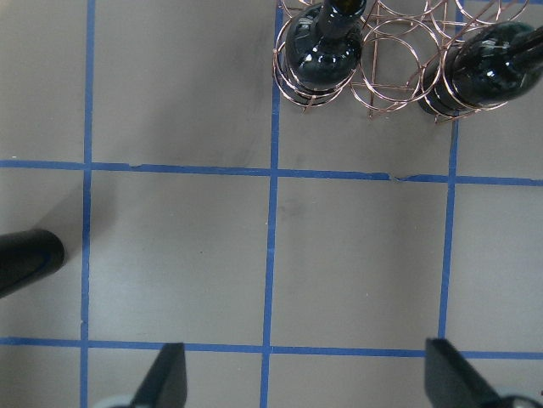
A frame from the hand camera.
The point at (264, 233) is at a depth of 20.6 inches.
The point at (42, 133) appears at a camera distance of 20.1 inches.
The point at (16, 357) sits 20.7 inches from the camera.
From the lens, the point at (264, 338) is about 20.9 inches away.
